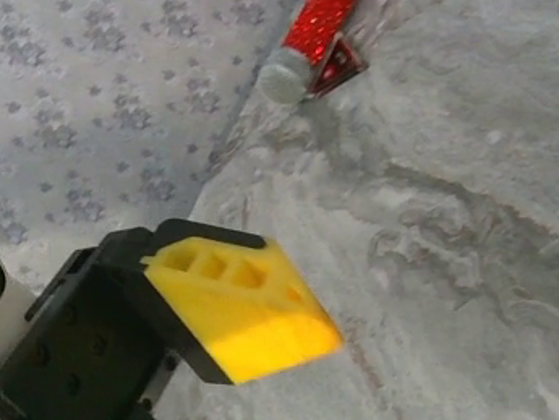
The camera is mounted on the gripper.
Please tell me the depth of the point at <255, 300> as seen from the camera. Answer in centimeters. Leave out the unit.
18.1
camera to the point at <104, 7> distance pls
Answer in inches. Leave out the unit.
26.8
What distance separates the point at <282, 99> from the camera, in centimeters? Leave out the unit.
61.0
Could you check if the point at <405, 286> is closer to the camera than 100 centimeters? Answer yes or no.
yes
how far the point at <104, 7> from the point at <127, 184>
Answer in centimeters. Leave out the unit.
18.8
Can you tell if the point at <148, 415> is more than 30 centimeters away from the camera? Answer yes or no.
no
